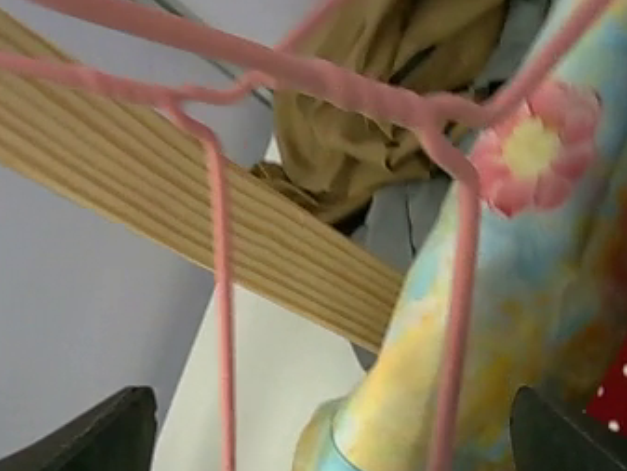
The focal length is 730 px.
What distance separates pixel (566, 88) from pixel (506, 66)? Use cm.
About 36.5cm
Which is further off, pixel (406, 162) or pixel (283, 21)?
Pixel (283, 21)
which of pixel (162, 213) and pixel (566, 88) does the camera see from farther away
Pixel (162, 213)
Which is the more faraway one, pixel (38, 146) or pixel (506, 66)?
Pixel (506, 66)
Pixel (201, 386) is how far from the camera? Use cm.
About 89.0cm
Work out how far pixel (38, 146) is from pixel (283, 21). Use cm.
About 64.6cm
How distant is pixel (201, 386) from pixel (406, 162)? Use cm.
About 40.7cm
